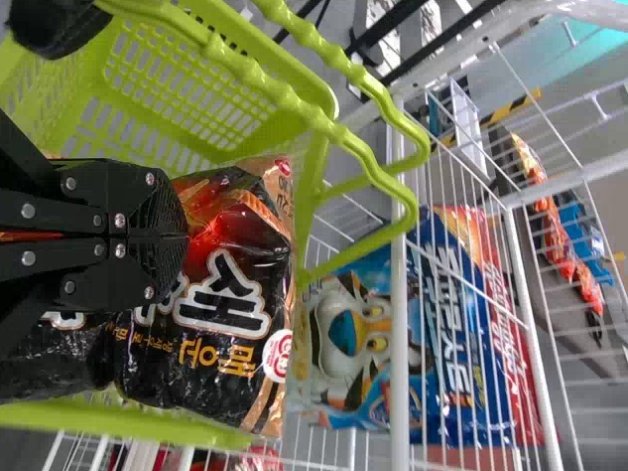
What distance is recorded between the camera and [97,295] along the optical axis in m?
0.118

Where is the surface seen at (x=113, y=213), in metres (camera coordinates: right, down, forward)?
(-0.063, -0.007, 0.123)

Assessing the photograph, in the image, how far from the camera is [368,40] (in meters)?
2.422

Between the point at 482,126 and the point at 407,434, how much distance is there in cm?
230.9

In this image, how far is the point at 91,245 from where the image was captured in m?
0.113

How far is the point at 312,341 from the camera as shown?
0.489m

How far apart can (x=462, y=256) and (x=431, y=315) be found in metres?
0.082

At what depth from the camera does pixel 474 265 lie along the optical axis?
45.3cm

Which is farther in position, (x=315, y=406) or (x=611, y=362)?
(x=611, y=362)

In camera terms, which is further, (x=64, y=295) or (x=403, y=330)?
(x=403, y=330)

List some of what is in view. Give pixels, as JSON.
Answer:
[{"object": "black-and-orange snack bag", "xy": [219, 295]}]

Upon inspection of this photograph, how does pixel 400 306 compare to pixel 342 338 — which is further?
pixel 342 338

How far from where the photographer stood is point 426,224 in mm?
464

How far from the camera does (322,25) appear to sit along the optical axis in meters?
2.313

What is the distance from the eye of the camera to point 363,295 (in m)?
0.476

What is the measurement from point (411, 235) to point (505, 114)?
2083 mm

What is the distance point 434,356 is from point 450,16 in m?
4.478

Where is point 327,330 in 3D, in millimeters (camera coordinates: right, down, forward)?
(17, 116, 479)
